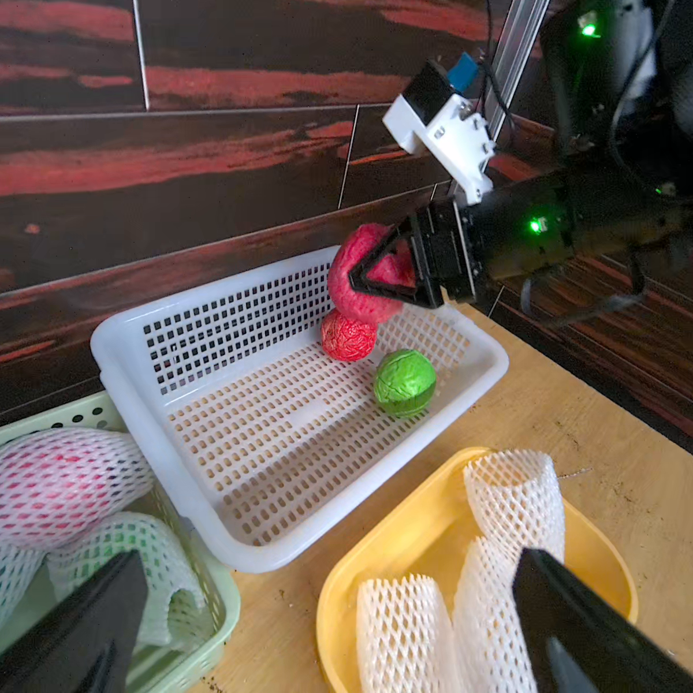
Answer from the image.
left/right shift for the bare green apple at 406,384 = 3.5 inches right
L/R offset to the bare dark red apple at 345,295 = 0.7 inches right
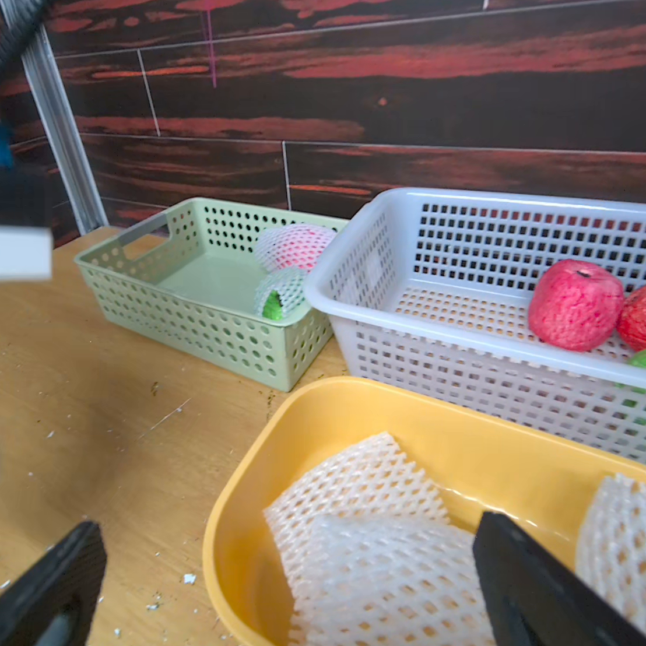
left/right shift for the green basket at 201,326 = 3.3 inches left
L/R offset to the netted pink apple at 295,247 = 0.4 inches right
